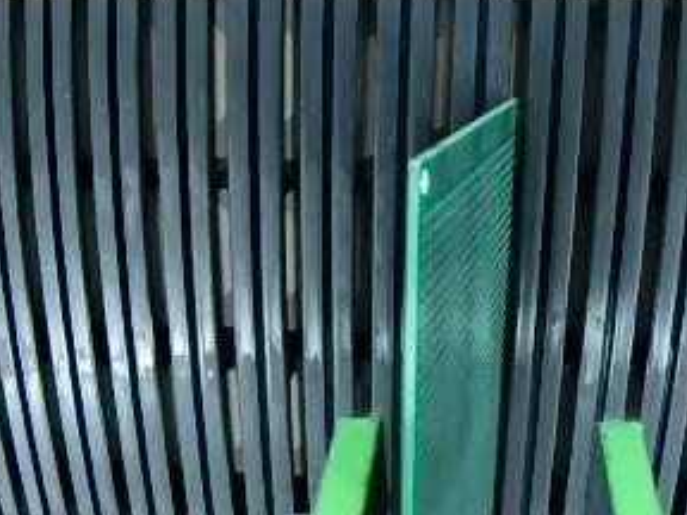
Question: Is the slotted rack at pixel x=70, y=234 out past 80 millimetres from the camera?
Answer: Yes

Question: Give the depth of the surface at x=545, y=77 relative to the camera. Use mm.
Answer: 171

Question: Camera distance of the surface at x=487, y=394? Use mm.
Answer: 188

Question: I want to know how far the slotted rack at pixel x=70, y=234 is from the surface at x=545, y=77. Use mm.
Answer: 113

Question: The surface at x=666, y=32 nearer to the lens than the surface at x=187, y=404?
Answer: Yes

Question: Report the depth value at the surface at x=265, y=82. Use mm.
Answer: 179

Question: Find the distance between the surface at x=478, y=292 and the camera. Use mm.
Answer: 169

